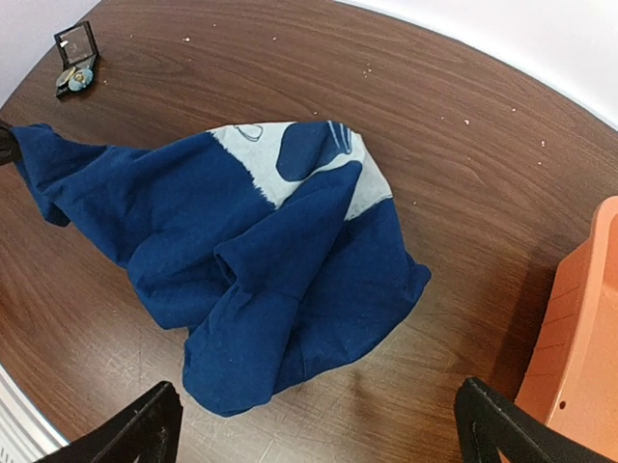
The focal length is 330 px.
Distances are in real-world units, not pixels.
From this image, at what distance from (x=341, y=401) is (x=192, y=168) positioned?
23.8 cm

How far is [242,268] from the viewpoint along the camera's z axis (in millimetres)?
199

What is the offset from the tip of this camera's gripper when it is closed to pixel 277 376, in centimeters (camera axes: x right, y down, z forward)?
(-2.7, 5.0, 12.4)

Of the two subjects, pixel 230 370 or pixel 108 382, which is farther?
pixel 108 382

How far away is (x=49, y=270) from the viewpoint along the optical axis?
0.297 metres

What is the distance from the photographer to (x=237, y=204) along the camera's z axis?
260 millimetres

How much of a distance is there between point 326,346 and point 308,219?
0.328 ft

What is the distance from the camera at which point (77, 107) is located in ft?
1.249

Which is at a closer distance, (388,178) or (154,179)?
(154,179)

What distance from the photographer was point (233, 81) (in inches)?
14.83

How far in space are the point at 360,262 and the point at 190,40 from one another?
0.415 meters

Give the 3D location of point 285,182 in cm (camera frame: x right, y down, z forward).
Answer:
(-2.3, -3.7, 26.0)

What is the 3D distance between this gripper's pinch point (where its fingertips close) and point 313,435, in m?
0.197

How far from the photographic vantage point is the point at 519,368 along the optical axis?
0.839ft

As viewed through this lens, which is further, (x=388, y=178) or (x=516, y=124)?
(x=516, y=124)

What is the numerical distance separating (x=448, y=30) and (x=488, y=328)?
1.415 ft

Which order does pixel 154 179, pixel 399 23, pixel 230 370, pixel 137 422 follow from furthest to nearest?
1. pixel 399 23
2. pixel 154 179
3. pixel 230 370
4. pixel 137 422

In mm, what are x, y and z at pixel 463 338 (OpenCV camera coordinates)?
(139, 101, 270)

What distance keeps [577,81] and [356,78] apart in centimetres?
36.7

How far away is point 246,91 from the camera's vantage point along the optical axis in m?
0.369

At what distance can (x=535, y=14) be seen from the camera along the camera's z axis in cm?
31.9

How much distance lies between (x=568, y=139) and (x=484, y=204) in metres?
0.199

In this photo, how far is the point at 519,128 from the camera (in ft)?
1.143

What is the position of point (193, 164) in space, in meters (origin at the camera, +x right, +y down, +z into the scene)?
(-0.103, -0.055, 0.264)

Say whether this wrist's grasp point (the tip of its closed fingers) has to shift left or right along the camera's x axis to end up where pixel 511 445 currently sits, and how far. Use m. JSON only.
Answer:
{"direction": "right", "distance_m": 0.046}

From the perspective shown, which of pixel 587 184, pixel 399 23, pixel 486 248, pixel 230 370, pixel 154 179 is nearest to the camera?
pixel 230 370

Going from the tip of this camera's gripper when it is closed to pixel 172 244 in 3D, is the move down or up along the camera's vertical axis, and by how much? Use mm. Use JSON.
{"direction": "up", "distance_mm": 42}
